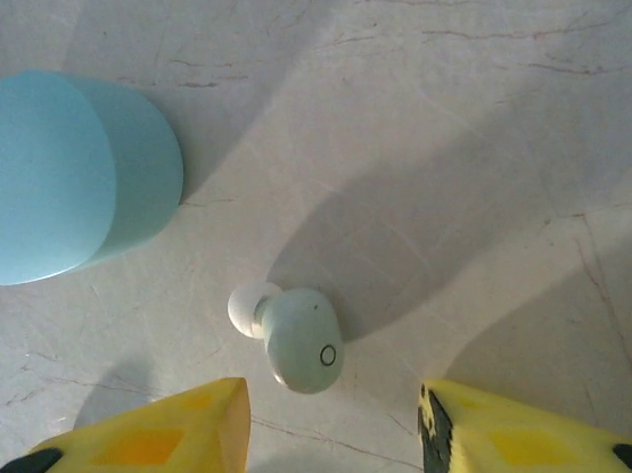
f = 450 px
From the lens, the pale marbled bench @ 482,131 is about 7.9cm away.
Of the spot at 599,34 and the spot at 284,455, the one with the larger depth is the spot at 284,455.
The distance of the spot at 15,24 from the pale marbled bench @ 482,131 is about 12.0cm.
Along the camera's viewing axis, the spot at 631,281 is 7.4cm out.
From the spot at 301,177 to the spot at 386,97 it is 2.4cm.
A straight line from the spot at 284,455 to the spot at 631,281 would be 8.5cm long.
